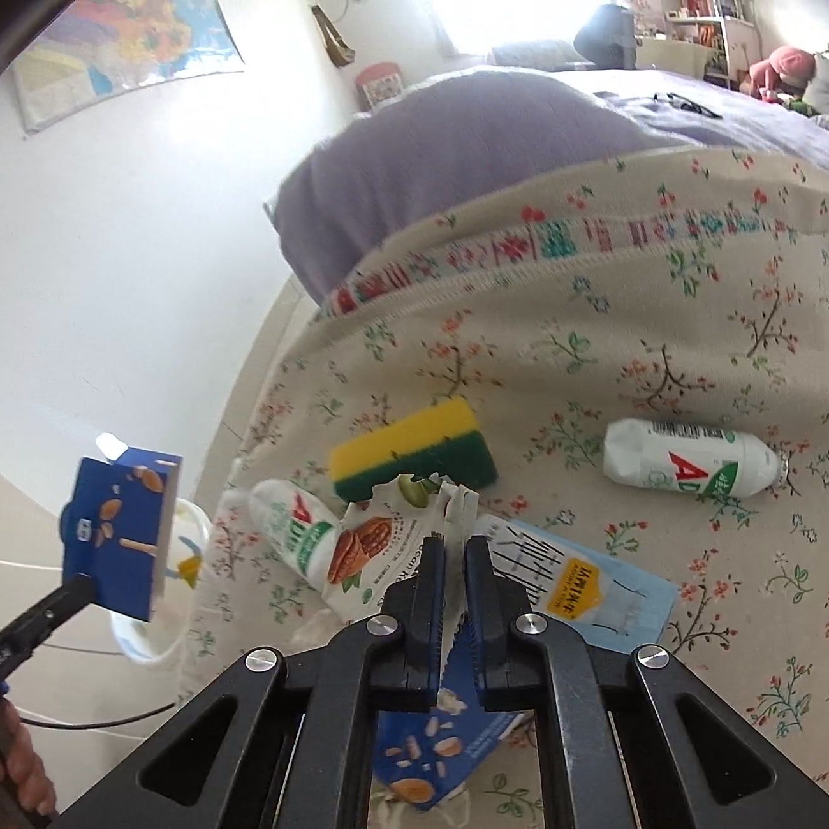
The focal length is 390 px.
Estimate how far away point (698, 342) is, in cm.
18.1
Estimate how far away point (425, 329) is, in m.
0.231
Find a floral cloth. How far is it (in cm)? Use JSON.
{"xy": [706, 286], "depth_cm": 16.6}
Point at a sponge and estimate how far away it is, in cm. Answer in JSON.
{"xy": [440, 439], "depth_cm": 20.2}
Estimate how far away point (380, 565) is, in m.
0.157
